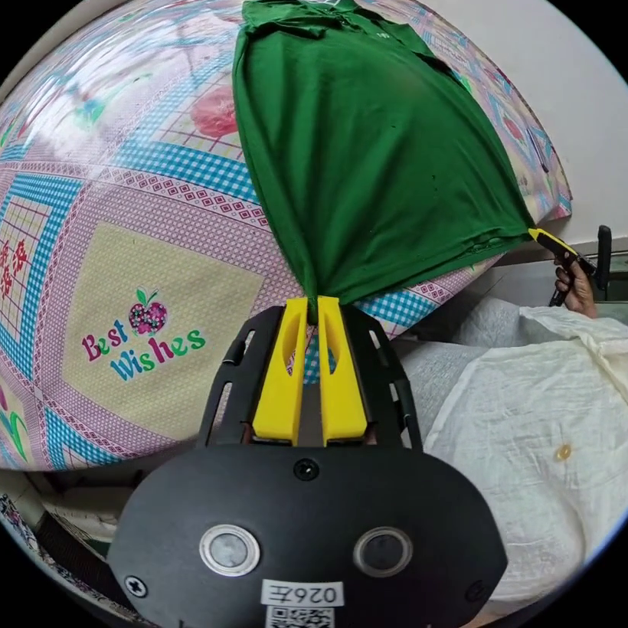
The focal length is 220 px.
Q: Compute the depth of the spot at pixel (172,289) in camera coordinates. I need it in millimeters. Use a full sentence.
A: The spot at pixel (172,289) appears at a camera distance of 187mm.
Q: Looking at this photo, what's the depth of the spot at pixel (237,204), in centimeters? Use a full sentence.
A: The distance from the camera to the spot at pixel (237,204) is 19.7cm.
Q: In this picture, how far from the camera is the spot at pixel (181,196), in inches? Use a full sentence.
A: Seen from the camera, the spot at pixel (181,196) lies at a depth of 7.1in.
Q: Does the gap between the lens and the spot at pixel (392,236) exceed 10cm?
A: Yes.
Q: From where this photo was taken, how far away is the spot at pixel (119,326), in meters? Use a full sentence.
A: Along the camera's viewing axis, the spot at pixel (119,326) is 0.173m out.
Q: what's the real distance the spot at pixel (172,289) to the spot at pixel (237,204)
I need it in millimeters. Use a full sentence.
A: The actual distance between the spot at pixel (172,289) and the spot at pixel (237,204) is close to 108mm.
